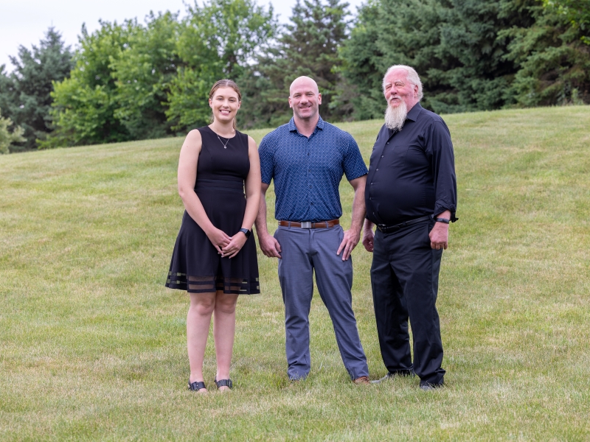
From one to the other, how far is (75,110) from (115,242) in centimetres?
4274

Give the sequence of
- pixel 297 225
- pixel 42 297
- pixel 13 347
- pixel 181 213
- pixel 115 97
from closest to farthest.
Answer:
1. pixel 297 225
2. pixel 13 347
3. pixel 42 297
4. pixel 181 213
5. pixel 115 97

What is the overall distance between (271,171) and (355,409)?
1980mm

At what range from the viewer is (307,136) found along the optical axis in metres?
5.37

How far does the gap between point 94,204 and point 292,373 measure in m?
9.72

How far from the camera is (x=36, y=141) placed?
175 ft

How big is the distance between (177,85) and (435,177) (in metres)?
45.4

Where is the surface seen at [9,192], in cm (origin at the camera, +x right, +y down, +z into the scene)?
(-635, -63, 1543)

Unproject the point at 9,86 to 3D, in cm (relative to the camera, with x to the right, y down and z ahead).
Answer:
(-2424, -1144, 5887)

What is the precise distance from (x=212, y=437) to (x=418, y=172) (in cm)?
239

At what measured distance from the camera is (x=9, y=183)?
16.4 metres

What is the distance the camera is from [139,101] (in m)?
49.2

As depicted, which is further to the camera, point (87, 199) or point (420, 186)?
point (87, 199)

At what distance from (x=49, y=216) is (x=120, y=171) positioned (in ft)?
14.1

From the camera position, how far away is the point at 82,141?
53.3 metres

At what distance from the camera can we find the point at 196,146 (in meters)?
5.00

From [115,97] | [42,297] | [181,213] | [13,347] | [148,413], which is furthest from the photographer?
[115,97]

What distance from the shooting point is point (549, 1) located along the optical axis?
28.6 meters

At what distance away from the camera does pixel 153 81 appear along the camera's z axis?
50730 millimetres

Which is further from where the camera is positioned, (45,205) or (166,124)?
(166,124)

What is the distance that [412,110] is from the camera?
5194mm

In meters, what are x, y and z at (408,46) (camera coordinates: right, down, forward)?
(5.82, -8.91, 35.34)

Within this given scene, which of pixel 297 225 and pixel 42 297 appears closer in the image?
pixel 297 225
